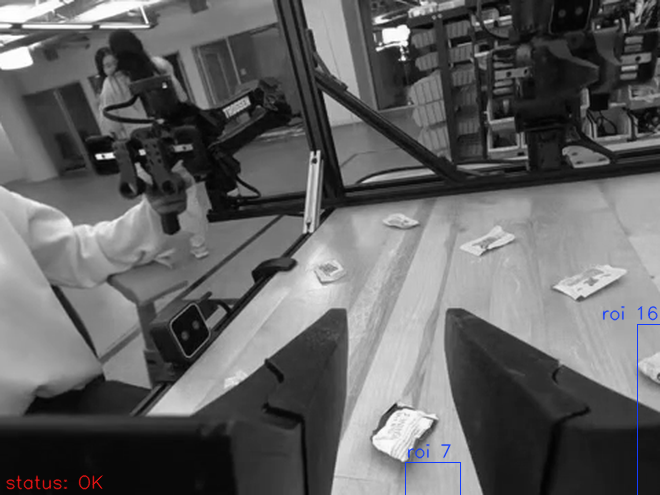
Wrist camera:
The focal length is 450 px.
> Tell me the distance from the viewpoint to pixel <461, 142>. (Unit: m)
Around 2.49 metres
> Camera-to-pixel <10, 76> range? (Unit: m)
Around 4.63 metres
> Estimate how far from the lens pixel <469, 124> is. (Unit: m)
Around 2.42 metres
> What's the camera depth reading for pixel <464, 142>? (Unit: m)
Around 2.48 metres
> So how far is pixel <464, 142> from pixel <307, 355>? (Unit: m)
Around 2.59 metres
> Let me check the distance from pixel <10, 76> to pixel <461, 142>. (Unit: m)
Around 4.67 metres
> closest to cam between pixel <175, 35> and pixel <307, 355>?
Pixel <307, 355>
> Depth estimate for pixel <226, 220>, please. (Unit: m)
Around 0.89 metres
